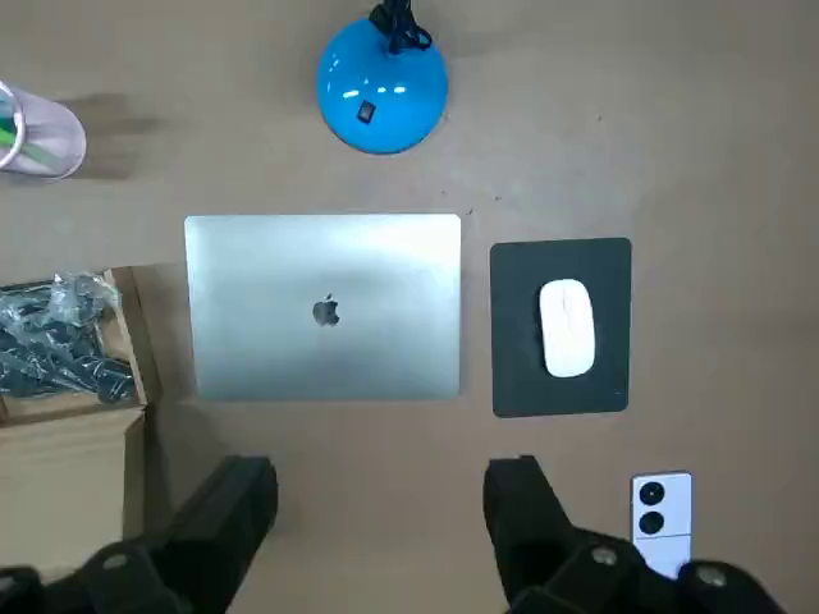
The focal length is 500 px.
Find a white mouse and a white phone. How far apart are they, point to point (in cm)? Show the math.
White mouse: at (566, 329), depth ≈ 55.1 cm
White phone: at (662, 517), depth ≈ 61.3 cm
Offset across the image ≈ 27.6 cm
Depth offset = 61.3 - 55.1 = 6.2 cm
Total distance = √(offset across the image² + depth offset²) = √(27.6² + 6.2²) = 28.3 cm
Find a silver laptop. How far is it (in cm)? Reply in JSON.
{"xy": [325, 307], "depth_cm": 56.0}
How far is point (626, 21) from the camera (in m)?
0.526
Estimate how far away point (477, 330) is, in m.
0.575
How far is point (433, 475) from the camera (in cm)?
60.0
